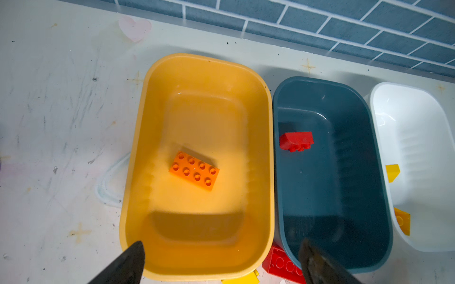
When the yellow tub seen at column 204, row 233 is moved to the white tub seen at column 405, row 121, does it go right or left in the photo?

Right

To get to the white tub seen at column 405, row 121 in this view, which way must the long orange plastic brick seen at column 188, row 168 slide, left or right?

Right

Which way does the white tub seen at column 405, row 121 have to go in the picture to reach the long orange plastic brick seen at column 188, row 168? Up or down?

Down

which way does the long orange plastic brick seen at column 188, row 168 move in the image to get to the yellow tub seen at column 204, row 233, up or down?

Down

